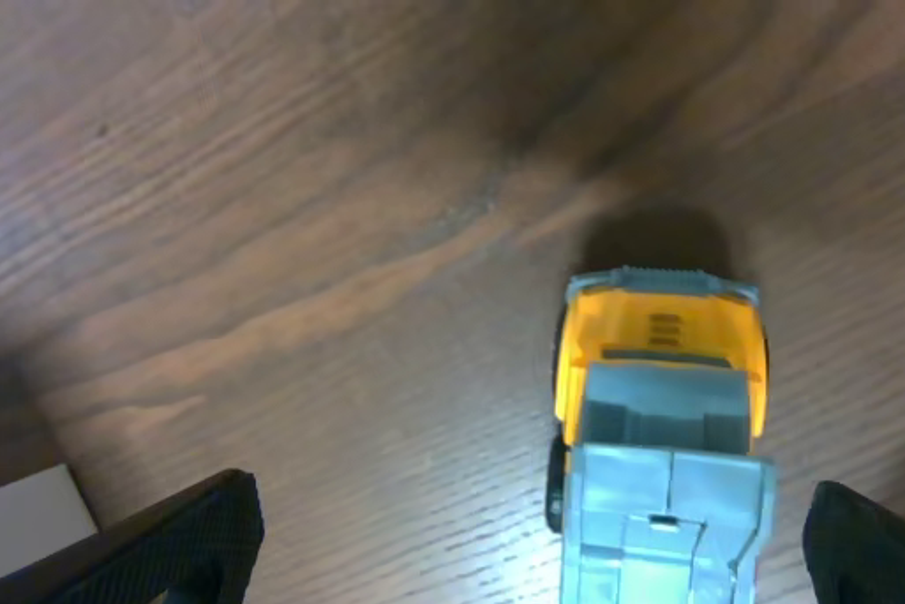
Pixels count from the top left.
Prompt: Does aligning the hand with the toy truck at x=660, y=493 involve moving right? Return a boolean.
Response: true

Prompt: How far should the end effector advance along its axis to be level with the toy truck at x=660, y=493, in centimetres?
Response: About 2.7 centimetres, forward only.

